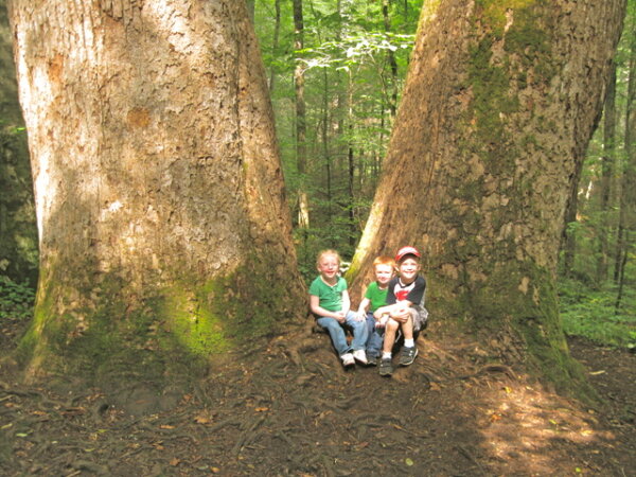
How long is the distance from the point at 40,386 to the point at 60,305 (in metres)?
0.60

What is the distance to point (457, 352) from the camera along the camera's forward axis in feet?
12.1

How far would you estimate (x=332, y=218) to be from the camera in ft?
41.3

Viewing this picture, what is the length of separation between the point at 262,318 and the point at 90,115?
80.8 inches

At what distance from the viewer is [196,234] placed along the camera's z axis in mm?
3352

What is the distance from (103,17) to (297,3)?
987cm

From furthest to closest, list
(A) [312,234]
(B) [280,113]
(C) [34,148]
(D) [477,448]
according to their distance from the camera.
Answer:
1. (B) [280,113]
2. (A) [312,234]
3. (C) [34,148]
4. (D) [477,448]

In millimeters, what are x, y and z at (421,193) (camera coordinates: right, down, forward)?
(953, -415, 3979)

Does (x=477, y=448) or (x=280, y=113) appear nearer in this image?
(x=477, y=448)

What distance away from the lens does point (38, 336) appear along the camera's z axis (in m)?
3.40

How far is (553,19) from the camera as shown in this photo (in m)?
3.63

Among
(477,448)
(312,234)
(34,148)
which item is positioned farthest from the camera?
(312,234)

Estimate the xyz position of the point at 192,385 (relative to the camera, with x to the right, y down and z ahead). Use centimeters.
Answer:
(-96, 112, 329)

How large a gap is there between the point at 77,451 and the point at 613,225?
15860 millimetres

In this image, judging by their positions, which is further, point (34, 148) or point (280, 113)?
point (280, 113)

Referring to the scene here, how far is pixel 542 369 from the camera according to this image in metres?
3.60

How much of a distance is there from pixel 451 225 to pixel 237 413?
2336 millimetres

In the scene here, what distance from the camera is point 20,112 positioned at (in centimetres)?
621

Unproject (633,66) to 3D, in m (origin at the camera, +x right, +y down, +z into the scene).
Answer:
(9.81, -5.36, 13.43)

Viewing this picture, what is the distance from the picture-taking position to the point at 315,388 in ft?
11.1

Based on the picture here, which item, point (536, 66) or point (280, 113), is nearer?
point (536, 66)

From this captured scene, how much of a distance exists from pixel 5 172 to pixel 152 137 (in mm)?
4267

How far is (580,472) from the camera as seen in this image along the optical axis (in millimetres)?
2775
